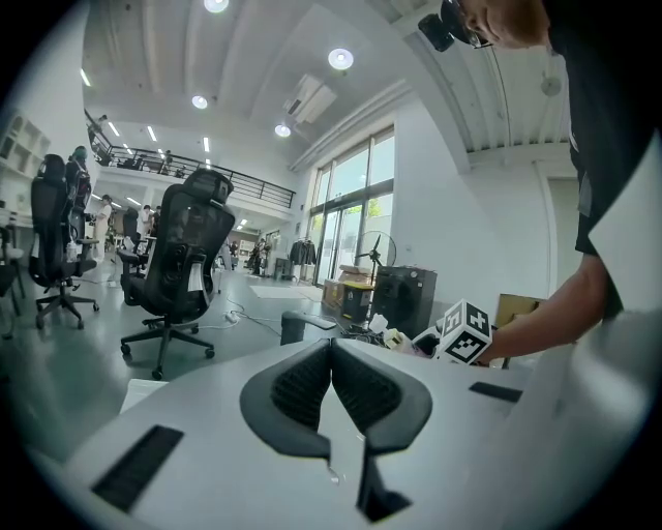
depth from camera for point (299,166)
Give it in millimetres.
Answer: Somewhere near 6647 millimetres.
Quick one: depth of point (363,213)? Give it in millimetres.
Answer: Estimated at 3989 millimetres.
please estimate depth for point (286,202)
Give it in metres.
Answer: About 7.105 metres.
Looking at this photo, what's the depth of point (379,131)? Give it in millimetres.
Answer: It's 3848 millimetres away.
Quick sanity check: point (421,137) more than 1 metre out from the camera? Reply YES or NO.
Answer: YES
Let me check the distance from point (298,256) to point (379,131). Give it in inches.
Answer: It's about 187.4 inches.
